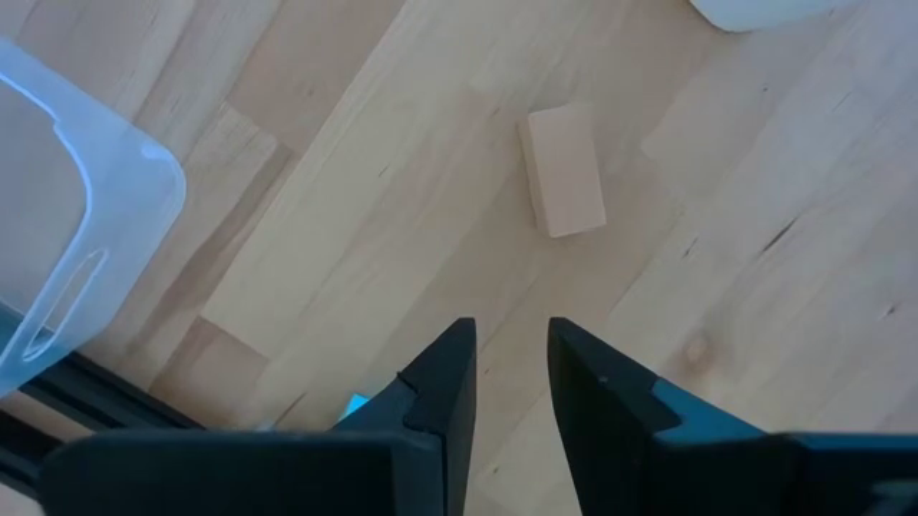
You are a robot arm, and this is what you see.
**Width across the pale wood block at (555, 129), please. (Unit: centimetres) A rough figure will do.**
The pale wood block at (555, 129): about 3 cm.

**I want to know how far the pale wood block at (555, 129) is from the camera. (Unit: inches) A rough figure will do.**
Its depth is about 9 in.

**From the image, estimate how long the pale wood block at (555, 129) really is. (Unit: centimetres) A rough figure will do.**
Estimated 6 cm.

